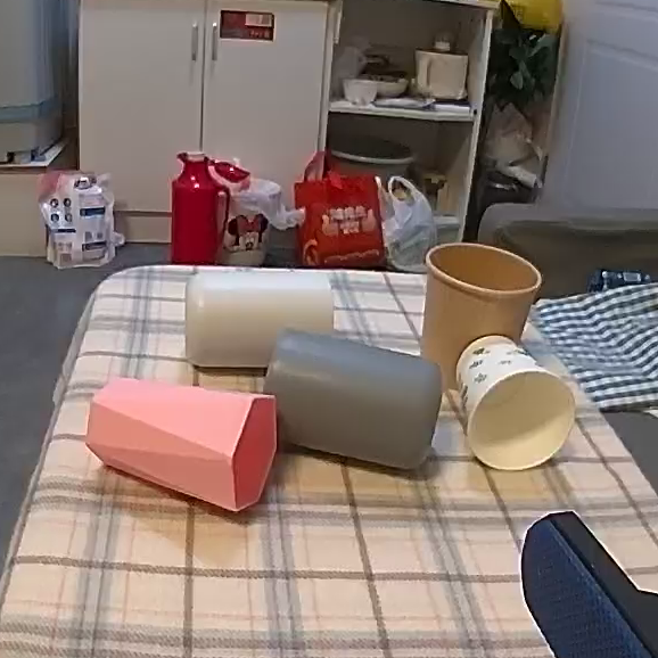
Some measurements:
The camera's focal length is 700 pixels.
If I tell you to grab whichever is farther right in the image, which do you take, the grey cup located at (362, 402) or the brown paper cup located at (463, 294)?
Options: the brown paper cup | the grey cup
the brown paper cup
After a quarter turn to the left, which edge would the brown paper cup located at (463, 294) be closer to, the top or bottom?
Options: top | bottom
top
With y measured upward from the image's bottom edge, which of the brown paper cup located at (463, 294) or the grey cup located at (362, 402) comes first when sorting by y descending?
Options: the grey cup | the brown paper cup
the brown paper cup
